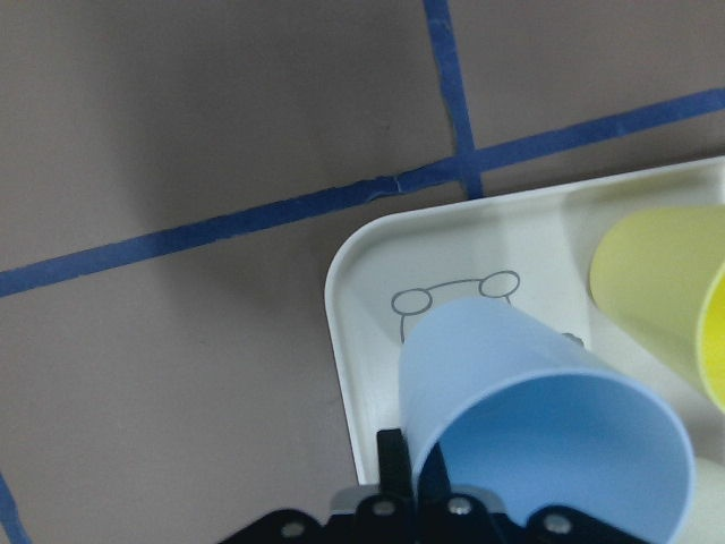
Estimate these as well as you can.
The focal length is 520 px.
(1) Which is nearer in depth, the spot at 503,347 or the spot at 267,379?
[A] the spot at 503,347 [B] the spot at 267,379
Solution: A
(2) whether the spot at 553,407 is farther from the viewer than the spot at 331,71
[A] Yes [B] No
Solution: B
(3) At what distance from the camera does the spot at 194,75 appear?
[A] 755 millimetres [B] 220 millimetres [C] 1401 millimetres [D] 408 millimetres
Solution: B
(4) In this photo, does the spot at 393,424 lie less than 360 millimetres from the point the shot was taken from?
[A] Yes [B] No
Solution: A
